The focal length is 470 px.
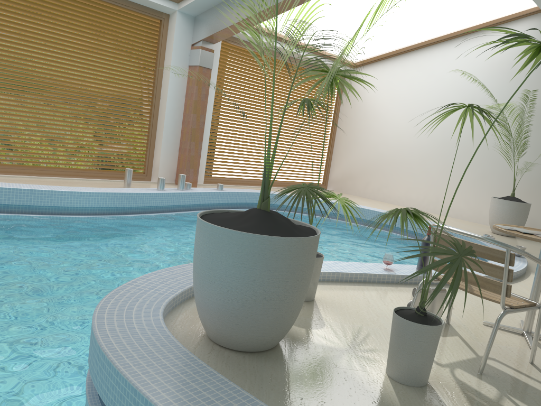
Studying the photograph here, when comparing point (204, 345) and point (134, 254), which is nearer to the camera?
point (204, 345)

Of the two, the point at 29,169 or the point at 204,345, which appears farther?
the point at 29,169

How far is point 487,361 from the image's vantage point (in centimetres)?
273

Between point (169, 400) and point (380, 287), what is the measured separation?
101 inches

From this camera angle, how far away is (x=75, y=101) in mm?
7730

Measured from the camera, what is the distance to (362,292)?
3.74 meters

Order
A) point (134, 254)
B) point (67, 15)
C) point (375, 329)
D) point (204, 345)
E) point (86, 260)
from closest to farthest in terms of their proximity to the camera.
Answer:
point (204, 345) < point (375, 329) < point (86, 260) < point (134, 254) < point (67, 15)

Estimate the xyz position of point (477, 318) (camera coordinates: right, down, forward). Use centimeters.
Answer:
(155, 86, 350)

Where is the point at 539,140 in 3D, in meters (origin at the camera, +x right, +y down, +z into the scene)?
(5.16, -1.19, 9.00)

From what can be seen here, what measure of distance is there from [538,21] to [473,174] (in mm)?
3130

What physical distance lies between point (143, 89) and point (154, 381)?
7.49m

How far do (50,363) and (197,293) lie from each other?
0.90 metres

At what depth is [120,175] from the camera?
827cm

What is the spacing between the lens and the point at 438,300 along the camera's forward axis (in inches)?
131

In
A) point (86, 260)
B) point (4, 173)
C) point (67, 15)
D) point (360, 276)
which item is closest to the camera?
point (360, 276)

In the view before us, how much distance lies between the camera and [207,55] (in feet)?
27.6

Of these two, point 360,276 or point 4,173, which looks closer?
point 360,276

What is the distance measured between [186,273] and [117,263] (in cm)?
139

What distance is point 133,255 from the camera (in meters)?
4.74

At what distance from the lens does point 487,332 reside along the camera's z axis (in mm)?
3235

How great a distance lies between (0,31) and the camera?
268 inches

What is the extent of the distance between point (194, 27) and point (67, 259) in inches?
220

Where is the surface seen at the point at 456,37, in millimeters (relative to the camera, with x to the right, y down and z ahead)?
(4026, -3569, 10129)
